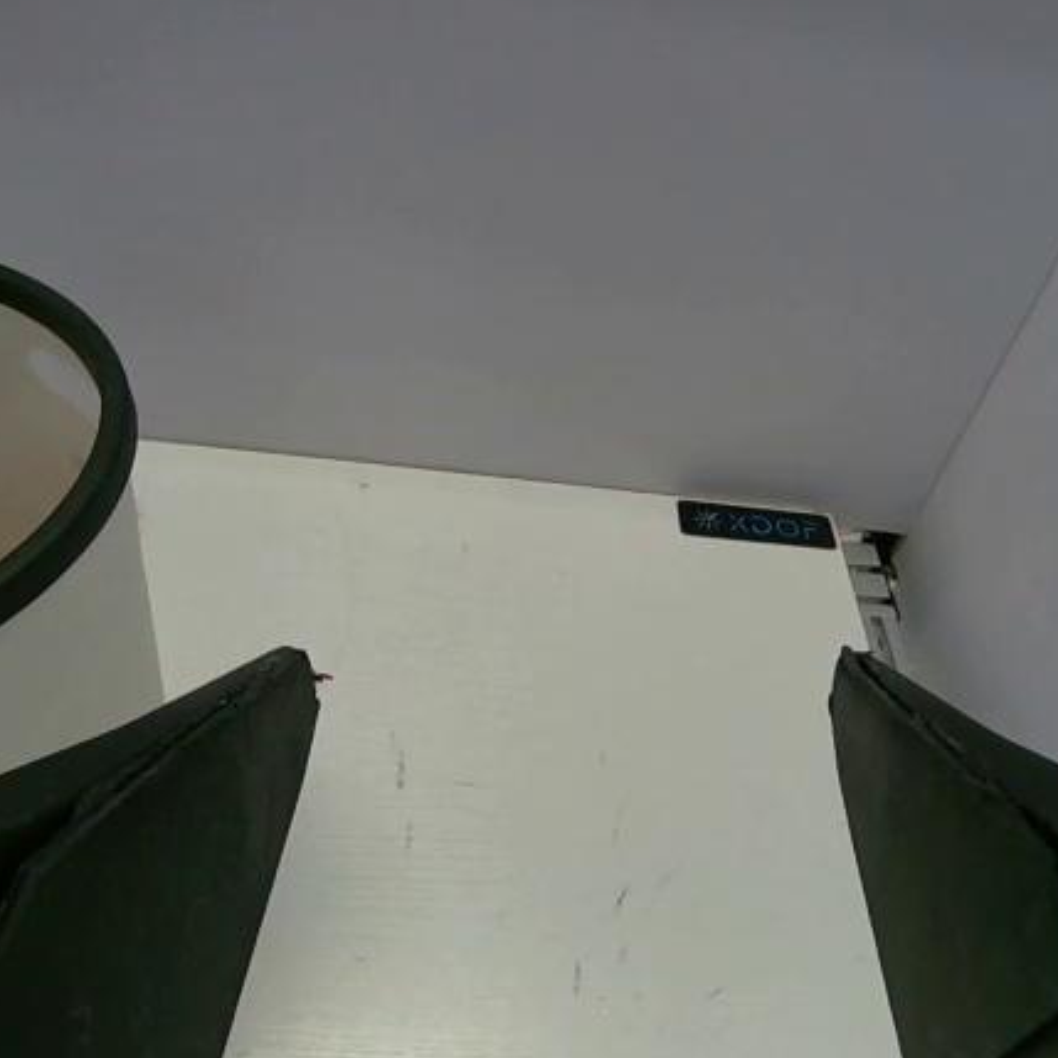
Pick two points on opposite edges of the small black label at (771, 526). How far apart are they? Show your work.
Actual span ≈ 11.1 cm
Edges: (680, 516), (834, 533)
Span in the image = √((834 − 680)² + (533 − 516)²) = 155 px
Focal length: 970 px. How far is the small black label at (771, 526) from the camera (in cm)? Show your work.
Depth = focal length × actual span / span in the image = 970 × 11.1 / 155 = 69.5 cm
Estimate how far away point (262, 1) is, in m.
0.437
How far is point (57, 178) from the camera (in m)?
0.491
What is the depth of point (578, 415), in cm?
61.6
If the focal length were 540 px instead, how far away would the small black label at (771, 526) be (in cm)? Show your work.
Depth = focal length × actual span / span in the image = 540 × 11.1 / 155 = 38.7 cm
